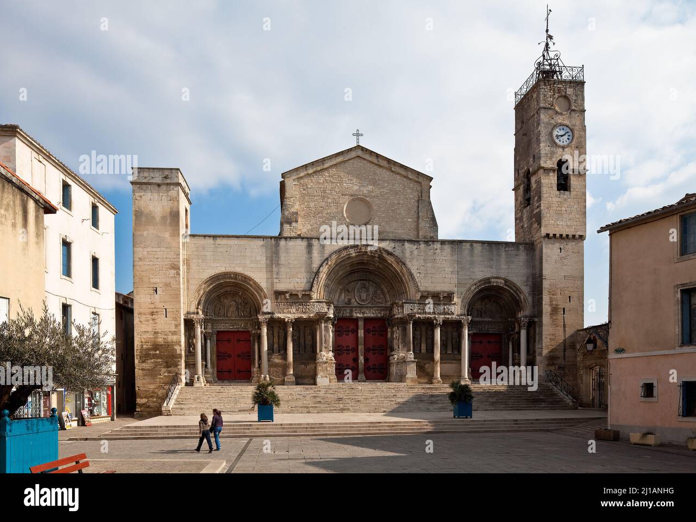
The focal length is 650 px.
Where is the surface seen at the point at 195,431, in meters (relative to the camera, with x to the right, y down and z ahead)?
(-4.76, 5.34, 20.19)

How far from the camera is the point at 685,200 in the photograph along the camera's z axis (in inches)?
688

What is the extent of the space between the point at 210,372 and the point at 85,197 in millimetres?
9266

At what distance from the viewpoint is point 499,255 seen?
30.3 meters

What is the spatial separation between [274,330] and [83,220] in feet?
30.8

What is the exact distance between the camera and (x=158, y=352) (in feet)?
90.2

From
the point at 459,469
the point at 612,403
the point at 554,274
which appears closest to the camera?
the point at 459,469

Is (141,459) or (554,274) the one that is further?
(554,274)

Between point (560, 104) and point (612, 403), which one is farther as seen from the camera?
point (560, 104)

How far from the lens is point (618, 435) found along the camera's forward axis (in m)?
18.6

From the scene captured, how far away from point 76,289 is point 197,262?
6010 mm

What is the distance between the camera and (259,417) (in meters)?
21.3

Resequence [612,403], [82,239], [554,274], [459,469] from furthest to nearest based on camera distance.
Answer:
1. [554,274]
2. [82,239]
3. [612,403]
4. [459,469]

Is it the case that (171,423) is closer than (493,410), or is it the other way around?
(171,423)

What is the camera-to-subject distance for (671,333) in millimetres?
17583

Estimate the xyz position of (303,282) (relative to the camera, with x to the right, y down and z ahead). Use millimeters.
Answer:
(-2029, 966, 29143)

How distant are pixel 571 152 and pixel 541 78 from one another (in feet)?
12.4

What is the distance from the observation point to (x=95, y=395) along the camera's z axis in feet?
83.0

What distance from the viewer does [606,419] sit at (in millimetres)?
22504

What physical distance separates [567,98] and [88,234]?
22.2 metres

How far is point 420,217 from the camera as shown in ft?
102

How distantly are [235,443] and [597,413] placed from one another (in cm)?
1502

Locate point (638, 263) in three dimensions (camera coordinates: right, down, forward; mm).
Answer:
(8571, 72, 19052)
